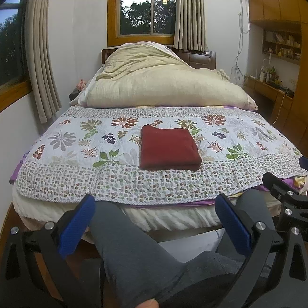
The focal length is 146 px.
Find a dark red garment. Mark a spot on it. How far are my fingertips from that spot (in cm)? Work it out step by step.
Where the fingertips would meet: at (154, 193), depth ≈ 13.1 cm
Dark red garment: at (169, 149), depth ≈ 58.0 cm
Forward = object depth - fingertip depth = 58.0 - 13.1 = 44.9 cm
Right of the fingertips ≈ 5.6 cm
Down from the fingertips ≈ -5.8 cm
Straight-line distance = √(forward² + right² + down²) = √(44.9² + 5.6² + (-5.8)²) = 45.6 cm
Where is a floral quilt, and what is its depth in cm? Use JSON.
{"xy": [78, 151], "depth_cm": 58.5}
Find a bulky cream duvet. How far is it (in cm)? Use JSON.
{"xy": [162, 85], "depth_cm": 99.1}
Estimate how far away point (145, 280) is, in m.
0.213
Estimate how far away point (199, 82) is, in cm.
102.0
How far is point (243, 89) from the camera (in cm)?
222.4
